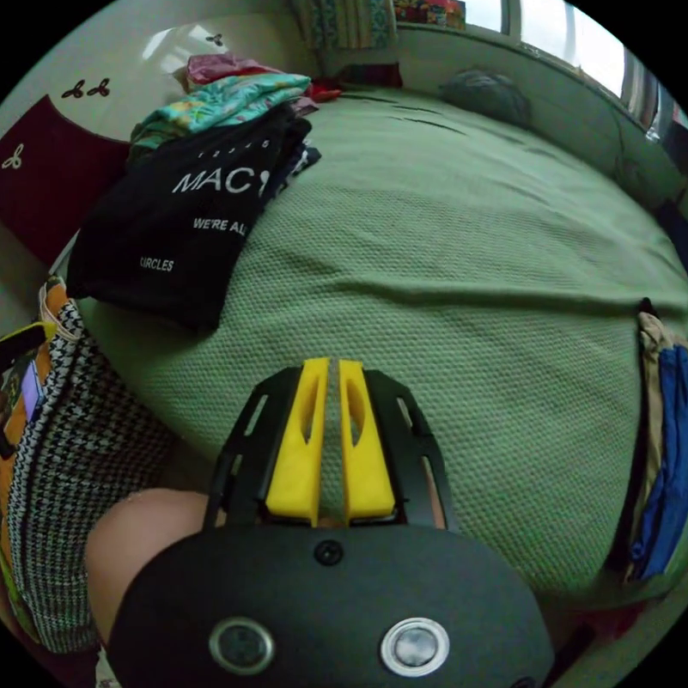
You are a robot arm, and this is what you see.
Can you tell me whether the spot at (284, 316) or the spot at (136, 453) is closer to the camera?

The spot at (284, 316).

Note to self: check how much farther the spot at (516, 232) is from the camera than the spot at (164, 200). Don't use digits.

Fifty-three millimetres.

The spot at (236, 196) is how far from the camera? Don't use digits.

Two hundred ninety-nine millimetres.

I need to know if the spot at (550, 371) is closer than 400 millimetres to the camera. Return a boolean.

True

